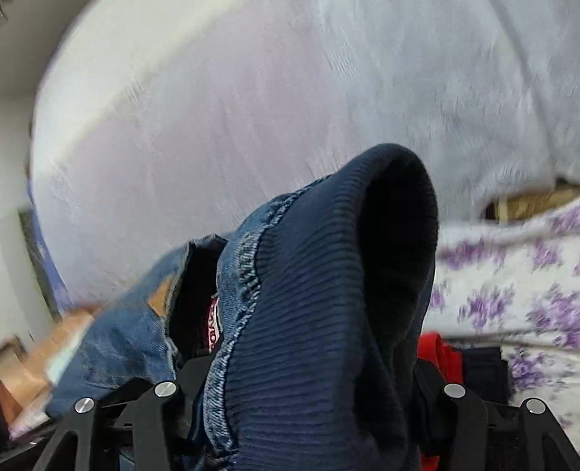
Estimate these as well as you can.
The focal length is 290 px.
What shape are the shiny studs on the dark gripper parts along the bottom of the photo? The studs are round.
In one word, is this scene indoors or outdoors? Indoors
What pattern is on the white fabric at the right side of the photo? Purple floral print
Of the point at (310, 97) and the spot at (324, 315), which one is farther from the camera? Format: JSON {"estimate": "point at (310, 97)"}
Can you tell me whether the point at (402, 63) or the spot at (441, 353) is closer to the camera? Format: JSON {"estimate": "spot at (441, 353)"}
